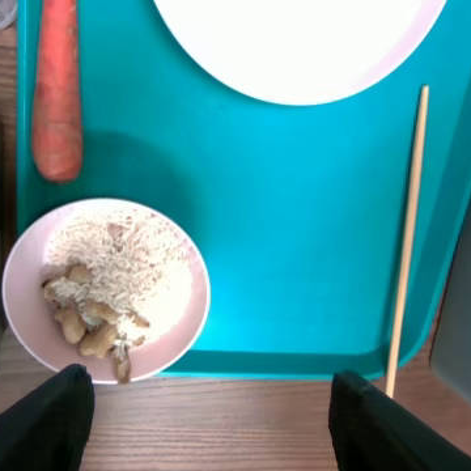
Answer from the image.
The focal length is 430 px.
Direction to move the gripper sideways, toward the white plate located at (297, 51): right.
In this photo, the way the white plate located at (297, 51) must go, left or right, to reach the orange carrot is left.
